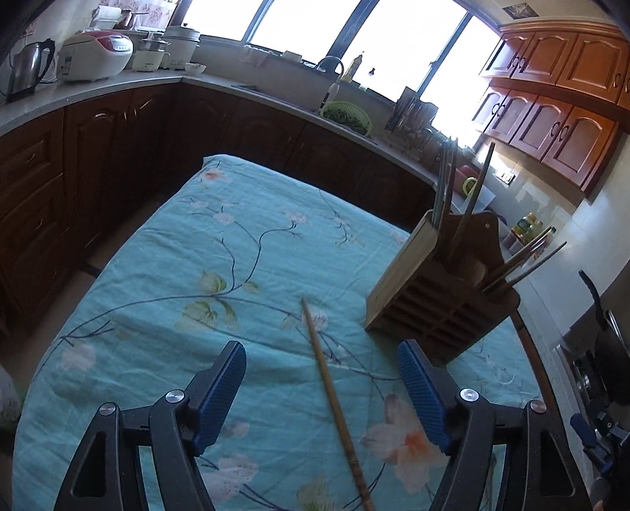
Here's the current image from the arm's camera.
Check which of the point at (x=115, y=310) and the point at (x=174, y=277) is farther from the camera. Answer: point at (x=174, y=277)
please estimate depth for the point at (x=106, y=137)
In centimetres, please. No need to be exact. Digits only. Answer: 68
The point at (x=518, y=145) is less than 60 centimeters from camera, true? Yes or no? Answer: no
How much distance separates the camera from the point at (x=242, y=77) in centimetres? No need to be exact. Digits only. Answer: 143
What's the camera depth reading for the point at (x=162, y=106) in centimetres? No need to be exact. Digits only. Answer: 94
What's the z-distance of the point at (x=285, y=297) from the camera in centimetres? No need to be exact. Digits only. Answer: 28
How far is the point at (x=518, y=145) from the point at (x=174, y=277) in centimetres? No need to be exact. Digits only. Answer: 159
